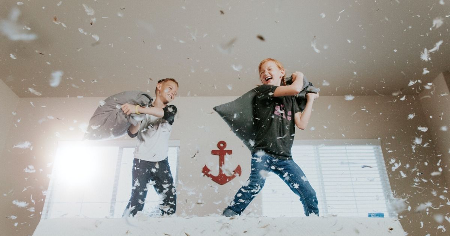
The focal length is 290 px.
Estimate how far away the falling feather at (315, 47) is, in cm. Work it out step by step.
Opposite edges: (312, 40), (318, 53)
Actual size ≈ 9.6 cm
Size in pixels = √((318 − 312)² + (53 − 40)²) = 14 px
Distance = focal length × actual size / size in pixels = 290 × 9.6 / 14 = 198.9 cm
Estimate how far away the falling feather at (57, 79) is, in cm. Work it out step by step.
Opposite edges: (58, 70), (53, 87)
Actual size ≈ 13.7 cm
Size in pixels = √((58 − 53)² + (87 − 70)²) = 18 px
Distance = focal length × actual size / size in pixels = 290 × 13.7 / 18 = 220.7 cm
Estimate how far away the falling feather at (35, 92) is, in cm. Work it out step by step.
Opposite edges: (28, 88), (41, 95)
Actual size ≈ 11.6 cm
Size in pixels = √((41 − 28)² + (95 − 88)²) = 15 px
Distance = focal length × actual size / size in pixels = 290 × 11.6 / 15 = 224.3 cm
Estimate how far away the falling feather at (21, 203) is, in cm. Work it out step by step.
Opposite edges: (12, 202), (28, 205)
Actual size ≈ 11.5 cm
Size in pixels = √((28 − 12)² + (205 − 202)²) = 16 px
Distance = focal length × actual size / size in pixels = 290 × 11.5 / 16 = 208.4 cm
